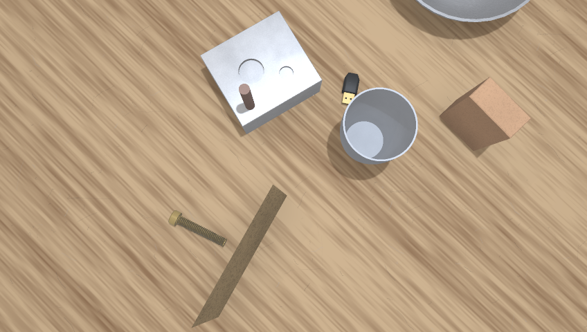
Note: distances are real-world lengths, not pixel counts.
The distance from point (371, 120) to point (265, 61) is 13cm.
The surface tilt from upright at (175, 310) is 90 deg.
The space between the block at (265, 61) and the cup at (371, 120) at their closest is 4cm.
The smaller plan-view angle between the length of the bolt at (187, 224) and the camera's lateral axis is 26 deg.
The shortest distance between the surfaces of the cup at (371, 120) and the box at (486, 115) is 5cm.
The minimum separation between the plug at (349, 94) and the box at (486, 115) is 9cm.
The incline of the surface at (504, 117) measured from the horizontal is 0 deg.
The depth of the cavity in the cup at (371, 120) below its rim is 9cm.
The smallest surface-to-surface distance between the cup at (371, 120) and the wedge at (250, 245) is 7cm.
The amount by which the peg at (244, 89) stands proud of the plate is 6cm.
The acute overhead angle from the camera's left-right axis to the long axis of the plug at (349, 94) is 79 deg.
